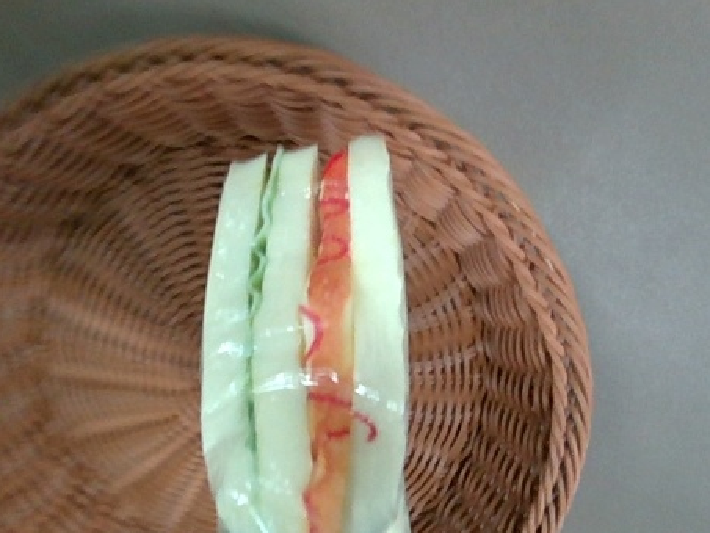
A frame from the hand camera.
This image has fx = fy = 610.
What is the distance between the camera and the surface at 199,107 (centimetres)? 24.5 centimetres
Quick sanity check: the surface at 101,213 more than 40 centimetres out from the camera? No
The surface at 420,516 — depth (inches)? 11.8 inches
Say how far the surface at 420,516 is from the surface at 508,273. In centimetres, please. 14.2 centimetres
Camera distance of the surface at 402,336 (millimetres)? 130 millimetres
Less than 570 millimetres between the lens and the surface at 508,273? Yes
